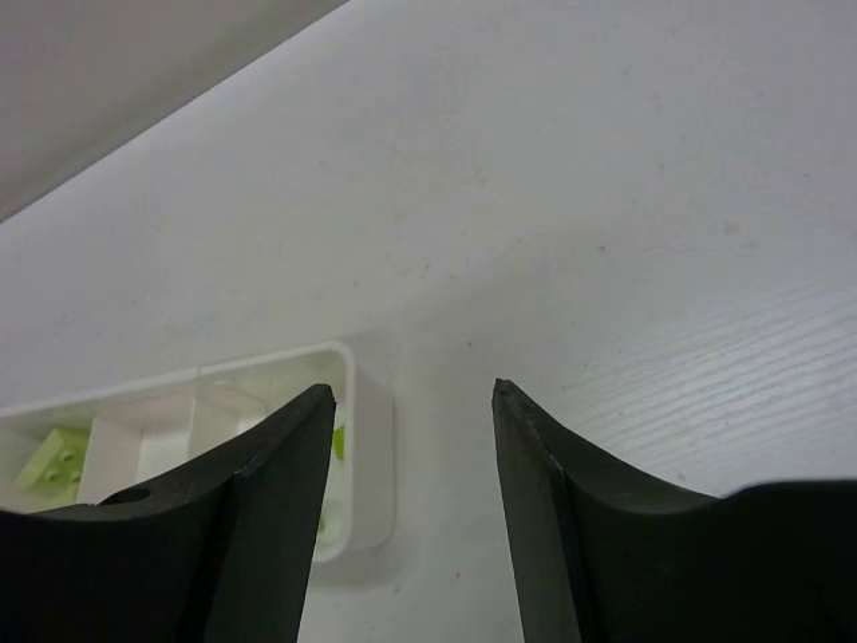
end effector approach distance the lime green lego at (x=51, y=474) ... 68 mm
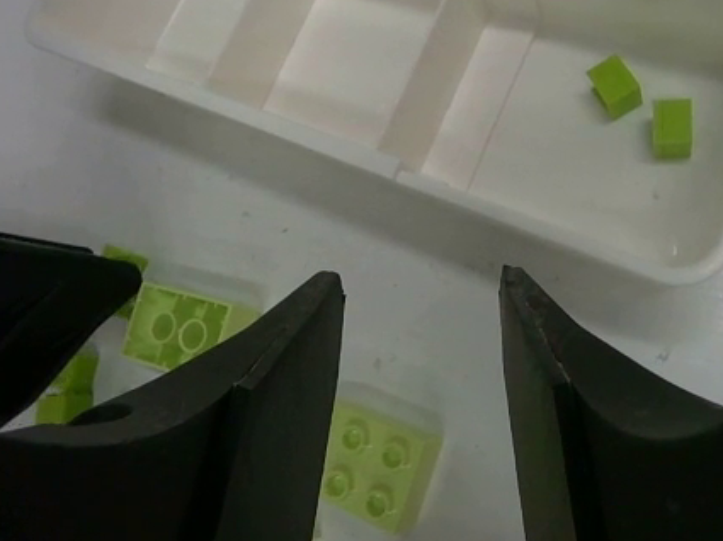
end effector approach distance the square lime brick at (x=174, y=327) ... 52 mm
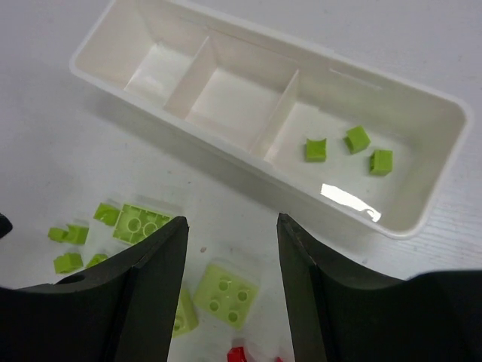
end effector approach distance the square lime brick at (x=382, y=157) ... 79 mm
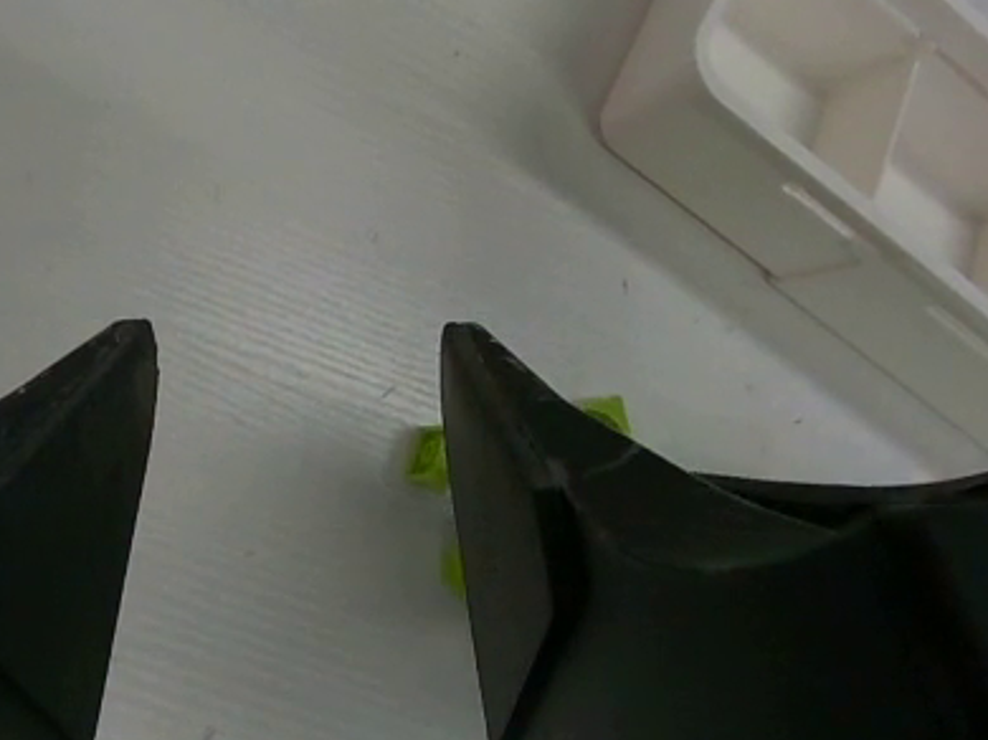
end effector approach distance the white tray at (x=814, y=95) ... 189 mm
